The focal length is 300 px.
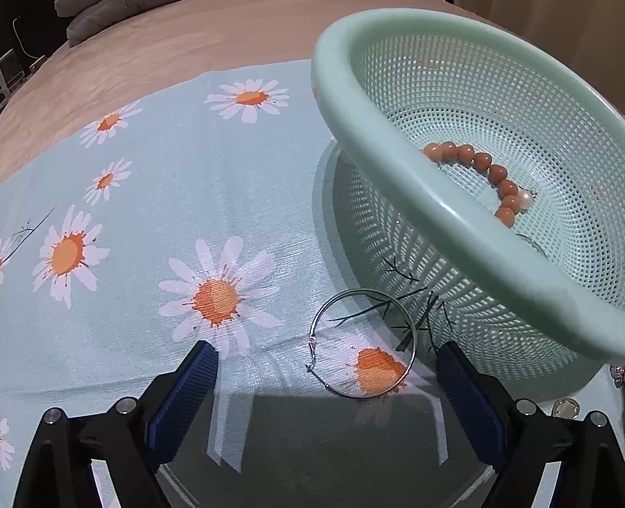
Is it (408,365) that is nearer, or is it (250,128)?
(408,365)

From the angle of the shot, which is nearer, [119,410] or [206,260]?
[119,410]

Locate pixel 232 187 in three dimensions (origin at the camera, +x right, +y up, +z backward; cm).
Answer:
(-4.2, 3.4, -14.7)

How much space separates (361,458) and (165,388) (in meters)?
0.071

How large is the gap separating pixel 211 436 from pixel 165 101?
233mm

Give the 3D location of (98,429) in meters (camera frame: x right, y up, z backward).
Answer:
(-0.058, -0.046, -0.053)

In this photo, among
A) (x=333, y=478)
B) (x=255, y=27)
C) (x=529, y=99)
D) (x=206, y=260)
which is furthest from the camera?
(x=255, y=27)

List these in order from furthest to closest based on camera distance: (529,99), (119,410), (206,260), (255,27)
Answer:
(255,27) > (529,99) > (206,260) > (119,410)

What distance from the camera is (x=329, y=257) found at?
128 mm

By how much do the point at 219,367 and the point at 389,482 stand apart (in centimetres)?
7.8

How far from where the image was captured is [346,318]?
116mm

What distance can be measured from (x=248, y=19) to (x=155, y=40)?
0.510ft

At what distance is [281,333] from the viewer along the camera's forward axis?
112 mm

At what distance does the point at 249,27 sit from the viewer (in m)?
0.308

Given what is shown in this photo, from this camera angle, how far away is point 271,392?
0.331 ft

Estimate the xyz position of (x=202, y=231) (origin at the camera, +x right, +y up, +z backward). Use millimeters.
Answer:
(-52, 11, -134)

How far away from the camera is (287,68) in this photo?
8.54 inches

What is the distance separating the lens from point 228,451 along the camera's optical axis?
3.47 inches

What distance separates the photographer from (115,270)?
124mm

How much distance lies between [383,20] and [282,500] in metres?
0.216

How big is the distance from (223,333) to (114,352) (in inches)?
2.15

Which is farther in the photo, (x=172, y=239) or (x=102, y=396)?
(x=172, y=239)

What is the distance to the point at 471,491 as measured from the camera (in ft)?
0.246
